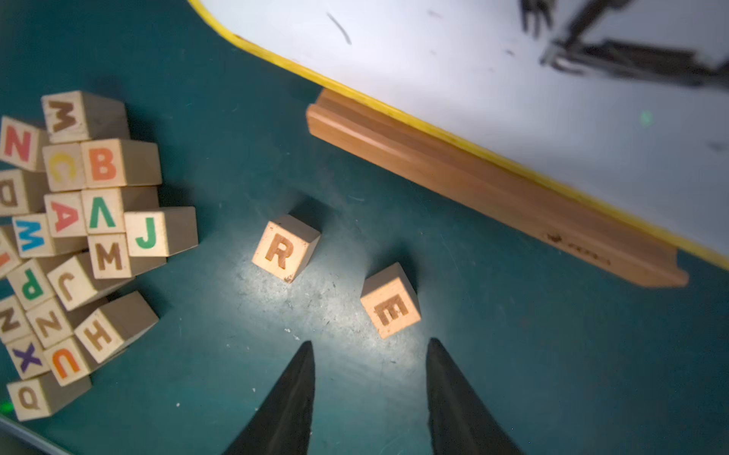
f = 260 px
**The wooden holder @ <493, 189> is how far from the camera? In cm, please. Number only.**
12.7

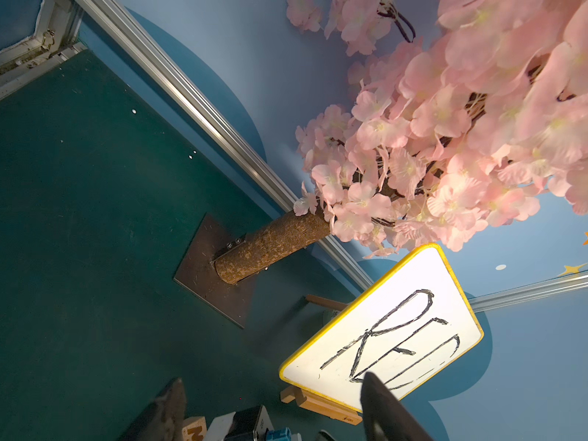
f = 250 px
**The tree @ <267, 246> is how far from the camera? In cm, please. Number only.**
33.7

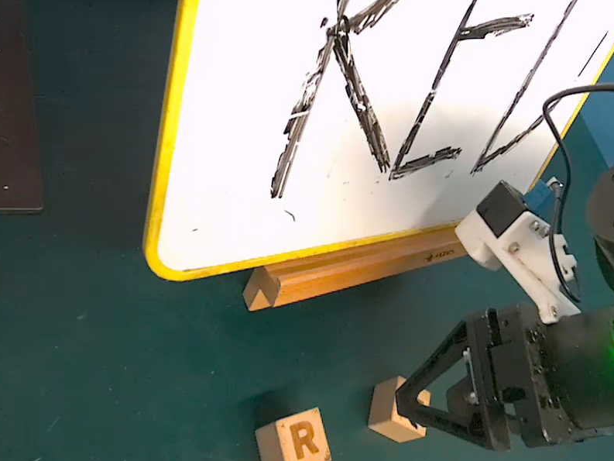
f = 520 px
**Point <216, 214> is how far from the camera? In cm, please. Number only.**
26.6

